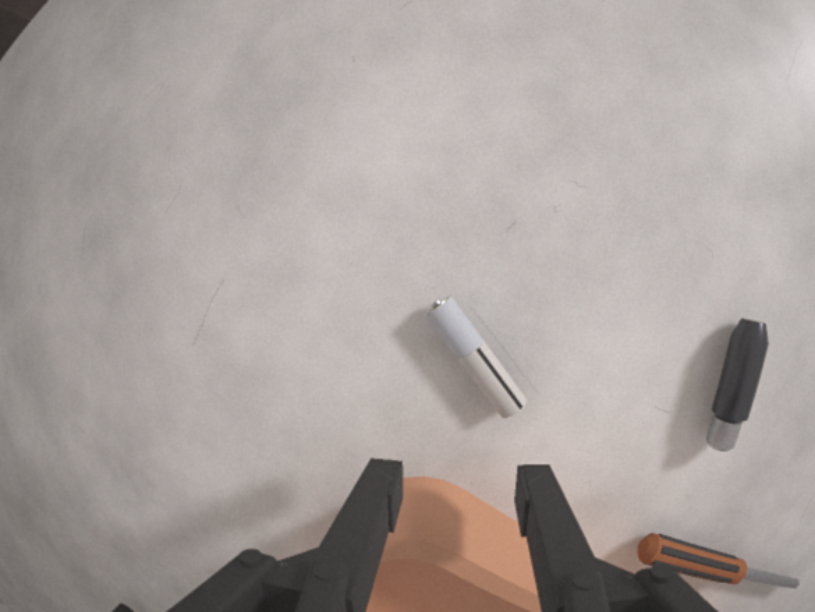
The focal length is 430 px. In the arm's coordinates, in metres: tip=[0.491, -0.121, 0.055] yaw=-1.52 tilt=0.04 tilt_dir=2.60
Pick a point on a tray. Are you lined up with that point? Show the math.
Tray: at (445, 607)
Spot straight below the gripper: (462, 435)
Gap right in the image ≈ -0.005 m
Gap up in the image ≈ -0.089 m
Image right, in the arm's axes = (cos(yaw), sin(yaw)) = (cos(-1.52), sin(-1.52)) = (0.051, -0.999)
Image up, in the arm's axes = (-sin(yaw), cos(yaw)) = (0.999, 0.051)
Move = gap right × image right + gap up × image up = -0.005 × (0.051, -0.999) + (-0.089) × (0.999, 0.051) = (-0.089, 0.000) m
Goal = tip + move = (0.491, -0.121) + (-0.089, 0.000) = (0.402, -0.121) m
Distance to move = √((-0.089)² + 0.000²) = 0.089 m
Lined up (within 0.02 m)? 0.089 ≥ 0.02, so no
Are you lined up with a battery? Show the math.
Battery: at (475, 357)
Spot straight below the gripper: (462, 435)
Gap right in the image ≈ 0.003 m
Gap up in the image ≈ 0.033 m
Image right, in the arm's axes = (cos(yaw), sin(yaw)) = (cos(-1.52), sin(-1.52)) = (0.051, -0.999)
Image up, in the arm's axes = (-sin(yaw), cos(yaw)) = (0.999, 0.051)
Move = gap right × image right + gap up × image up = 0.003 × (0.051, -0.999) + 0.033 × (0.999, 0.051) = (0.033, -0.001) m
Goal = tip + move = (0.491, -0.121) + (0.033, -0.001) = (0.524, -0.122) m
Distance to move = √(0.033² + (-0.001)²) = 0.033 m
Lined up (within 0.02 m)? 0.033 ≥ 0.02, so no
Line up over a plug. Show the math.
Plug: at (737, 382)
Spot straight below the gripper: (462, 435)
Gap right in the image ≈ 0.097 m
Gap up in the image ≈ 0.025 m
Image right, in the arm's axes = (cos(yaw), sin(yaw)) = (cos(-1.52), sin(-1.52)) = (0.051, -0.999)
Image up, in the arm's axes = (-sin(yaw), cos(yaw)) = (0.999, 0.051)
Move = gap right × image right + gap up × image up = 0.097 × (0.051, -0.999) + 0.025 × (0.999, 0.051) = (0.030, -0.096) m
Goal = tip + move = (0.491, -0.121) + (0.030, -0.096) = (0.521, -0.217) m
Distance to move = √(0.030² + (-0.096)²) = 0.101 m
Lined up already (within 0.02 m)? 0.101 ≥ 0.02, so no
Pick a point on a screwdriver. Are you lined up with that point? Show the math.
Screwdriver: at (704, 562)
Spot straight below the gripper: (462, 435)
Gap right in the image ≈ 0.107 m
Gap up in the image ≈ -0.059 m
Image right, in the arm's axes = (cos(yaw), sin(yaw)) = (cos(-1.52), sin(-1.52)) = (0.051, -0.999)
Image up, in the arm's axes = (-sin(yaw), cos(yaw)) = (0.999, 0.051)
Move = gap right × image right + gap up × image up = 0.107 × (0.051, -0.999) + (-0.059) × (0.999, 0.051) = (-0.053, -0.110) m
Goal = tip + move = (0.491, -0.121) + (-0.053, -0.110) = (0.438, -0.231) m
Distance to move = √((-0.053)² + (-0.110)²) = 0.122 m
Lined up (within 0.02 m)? 0.122 ≥ 0.02, so no
